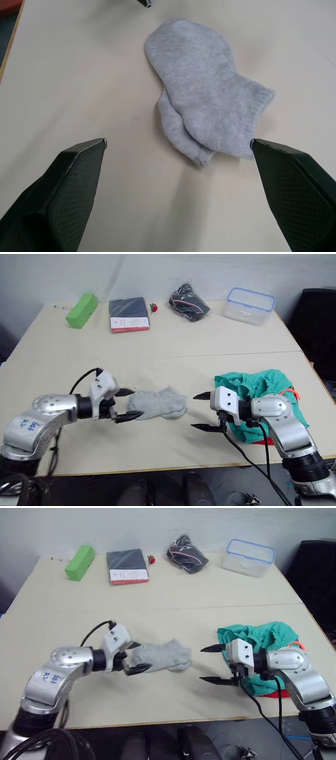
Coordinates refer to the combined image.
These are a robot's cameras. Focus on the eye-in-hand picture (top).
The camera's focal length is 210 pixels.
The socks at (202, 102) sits 6.6 inches from the camera.
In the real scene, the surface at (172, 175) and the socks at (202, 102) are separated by 2.5 inches, point to point.
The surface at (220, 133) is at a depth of 6.0 inches.
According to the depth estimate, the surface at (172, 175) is 5.8 inches from the camera.
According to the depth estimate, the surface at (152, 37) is 8.4 inches from the camera.
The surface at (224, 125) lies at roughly 6.2 inches from the camera.
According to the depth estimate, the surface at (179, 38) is 8.1 inches from the camera.
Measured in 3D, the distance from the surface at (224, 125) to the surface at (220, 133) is 0.3 inches.
